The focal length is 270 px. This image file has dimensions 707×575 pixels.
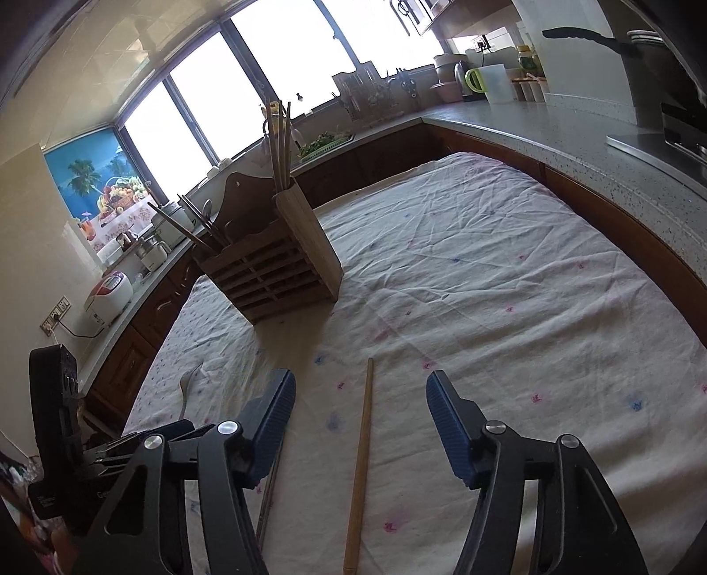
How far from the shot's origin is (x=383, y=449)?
0.165m

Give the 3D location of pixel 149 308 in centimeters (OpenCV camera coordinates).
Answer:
(-98.5, 2.5, 100.0)

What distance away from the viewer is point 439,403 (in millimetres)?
99

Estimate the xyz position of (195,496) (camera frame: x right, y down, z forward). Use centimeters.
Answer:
(-16.2, 19.1, 18.1)

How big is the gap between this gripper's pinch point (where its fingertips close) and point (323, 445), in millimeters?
94

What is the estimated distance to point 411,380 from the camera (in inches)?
7.74

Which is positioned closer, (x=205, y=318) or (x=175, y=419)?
(x=175, y=419)

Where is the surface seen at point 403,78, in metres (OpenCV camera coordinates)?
(0.249, -1.258, 1.122)

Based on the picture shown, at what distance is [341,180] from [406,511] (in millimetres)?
1312

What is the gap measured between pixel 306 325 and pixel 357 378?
4.29 inches

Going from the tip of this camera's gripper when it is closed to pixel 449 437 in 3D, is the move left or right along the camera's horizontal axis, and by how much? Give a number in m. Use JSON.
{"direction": "right", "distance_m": 0.031}

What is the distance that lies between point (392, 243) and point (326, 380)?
0.656 feet

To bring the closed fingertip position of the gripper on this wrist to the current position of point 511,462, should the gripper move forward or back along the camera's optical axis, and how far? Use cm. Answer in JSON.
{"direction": "back", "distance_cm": 7.2}

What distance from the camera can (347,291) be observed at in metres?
0.317

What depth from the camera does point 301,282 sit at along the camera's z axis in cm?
30.3

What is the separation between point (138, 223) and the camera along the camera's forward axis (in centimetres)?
159.8

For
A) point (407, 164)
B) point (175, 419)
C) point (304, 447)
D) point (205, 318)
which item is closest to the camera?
point (304, 447)

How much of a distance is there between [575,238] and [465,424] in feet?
0.812

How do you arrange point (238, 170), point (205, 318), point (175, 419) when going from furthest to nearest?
point (238, 170)
point (205, 318)
point (175, 419)

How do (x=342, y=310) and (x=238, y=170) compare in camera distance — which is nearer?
(x=342, y=310)

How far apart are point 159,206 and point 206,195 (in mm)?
615

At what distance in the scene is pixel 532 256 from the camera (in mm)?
222

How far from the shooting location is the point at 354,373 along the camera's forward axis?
0.225 meters

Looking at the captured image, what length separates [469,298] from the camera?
225 millimetres

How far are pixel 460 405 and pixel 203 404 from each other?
0.313 metres

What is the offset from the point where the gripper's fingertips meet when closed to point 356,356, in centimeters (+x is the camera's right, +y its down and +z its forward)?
(-0.3, 1.0, 10.9)

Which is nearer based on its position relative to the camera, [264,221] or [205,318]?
[264,221]
